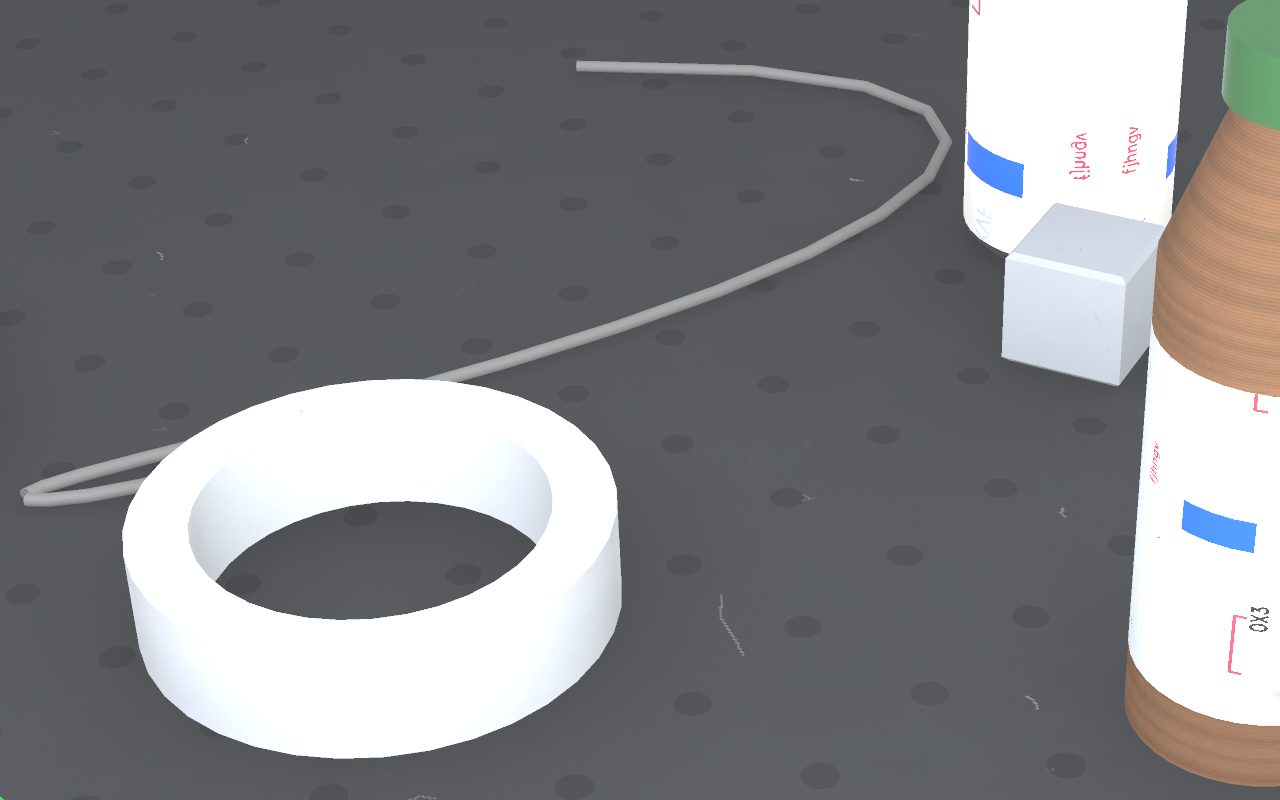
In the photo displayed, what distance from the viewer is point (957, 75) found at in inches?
30.73

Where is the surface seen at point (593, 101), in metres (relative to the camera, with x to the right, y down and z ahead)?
(-0.013, -0.086, 0.775)

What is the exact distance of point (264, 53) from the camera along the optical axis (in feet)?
2.663

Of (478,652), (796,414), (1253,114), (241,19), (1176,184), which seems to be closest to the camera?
(1253,114)

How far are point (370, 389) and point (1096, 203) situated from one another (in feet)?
0.624

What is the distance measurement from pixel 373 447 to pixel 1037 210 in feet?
0.599

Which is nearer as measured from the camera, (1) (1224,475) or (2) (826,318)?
(1) (1224,475)

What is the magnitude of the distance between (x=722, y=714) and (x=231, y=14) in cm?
37.8

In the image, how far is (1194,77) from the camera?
0.773 meters

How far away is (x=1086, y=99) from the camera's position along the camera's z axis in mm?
651

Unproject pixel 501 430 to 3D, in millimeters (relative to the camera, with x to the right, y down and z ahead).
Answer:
(-30, 7, 586)

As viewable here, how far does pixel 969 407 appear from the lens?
631 mm

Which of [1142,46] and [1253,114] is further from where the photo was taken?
[1142,46]

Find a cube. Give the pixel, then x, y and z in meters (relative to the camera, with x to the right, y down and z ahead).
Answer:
(1081, 294), at (0.103, -0.025, 0.626)

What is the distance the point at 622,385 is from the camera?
645mm

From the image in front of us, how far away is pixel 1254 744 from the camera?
50.9 centimetres

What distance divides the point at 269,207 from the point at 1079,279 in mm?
228

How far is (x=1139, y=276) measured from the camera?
24.69 inches
